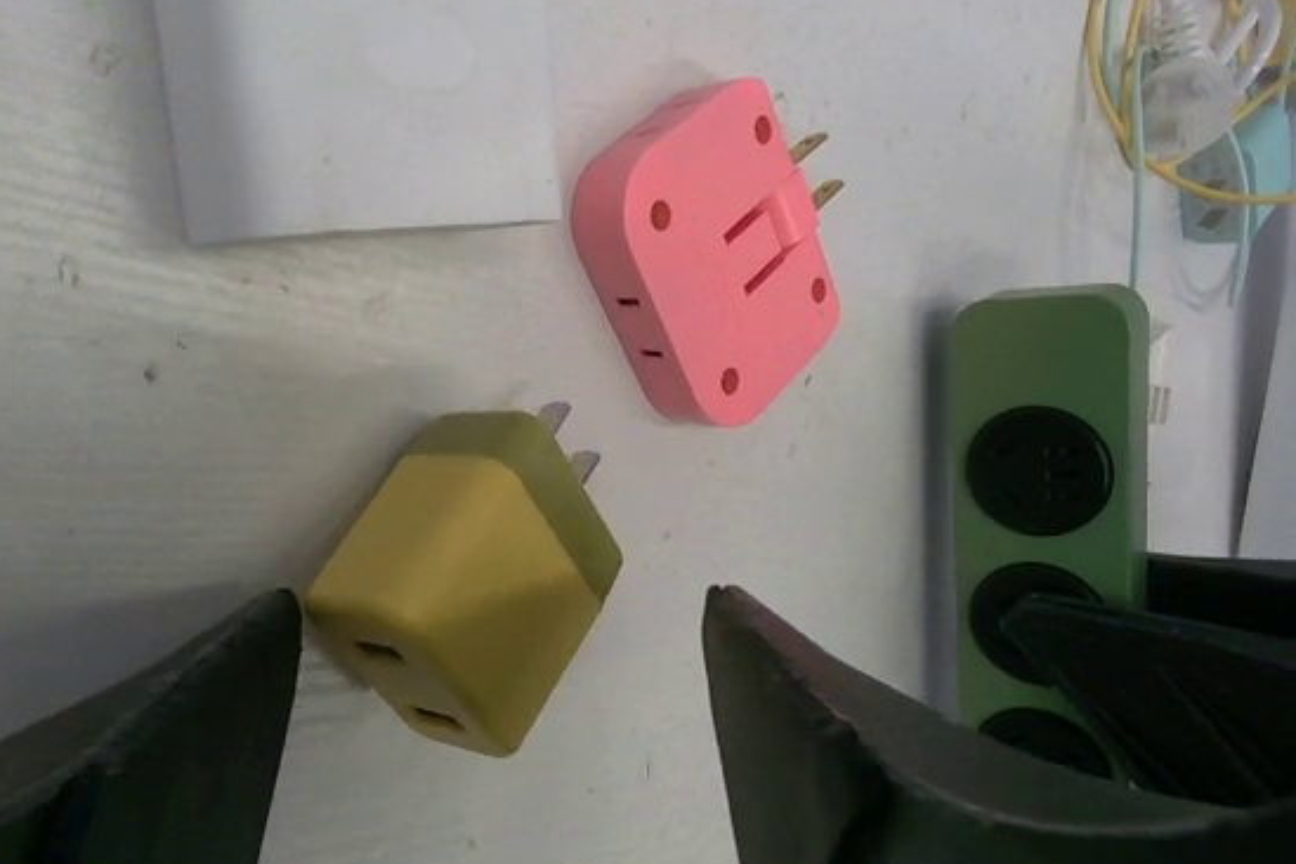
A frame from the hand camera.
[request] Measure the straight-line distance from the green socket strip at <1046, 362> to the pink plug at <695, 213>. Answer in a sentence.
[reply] distance from the green socket strip at <1046, 362> to the pink plug at <695, 213> is roughly 12.3 centimetres
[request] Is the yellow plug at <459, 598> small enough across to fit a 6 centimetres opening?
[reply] Yes.
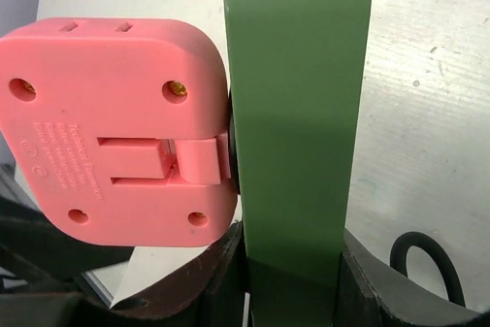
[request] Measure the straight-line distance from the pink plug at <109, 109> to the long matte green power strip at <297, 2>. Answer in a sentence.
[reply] distance from the pink plug at <109, 109> to the long matte green power strip at <297, 2> is roughly 5.0 centimetres
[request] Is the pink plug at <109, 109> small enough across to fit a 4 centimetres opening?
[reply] No.
